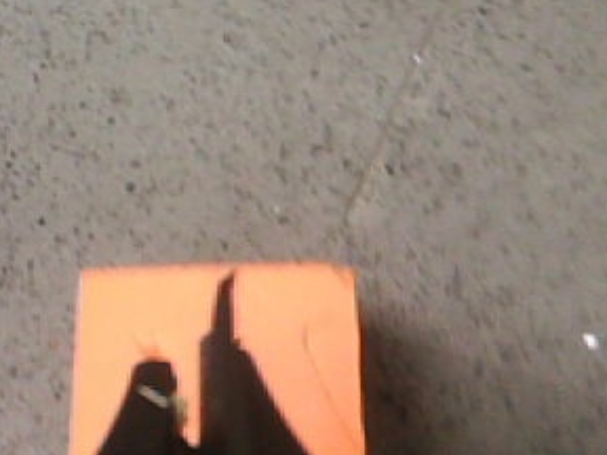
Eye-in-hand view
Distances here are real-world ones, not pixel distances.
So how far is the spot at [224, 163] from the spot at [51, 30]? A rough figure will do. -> Roughly 7 cm
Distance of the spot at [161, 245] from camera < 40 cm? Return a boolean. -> True
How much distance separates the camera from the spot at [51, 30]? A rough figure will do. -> Roughly 32 cm
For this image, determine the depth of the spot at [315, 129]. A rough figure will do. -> Roughly 31 cm
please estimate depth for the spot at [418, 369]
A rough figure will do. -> Roughly 29 cm
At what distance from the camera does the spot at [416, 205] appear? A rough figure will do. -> Roughly 31 cm
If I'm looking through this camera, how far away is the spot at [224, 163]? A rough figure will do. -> Roughly 31 cm
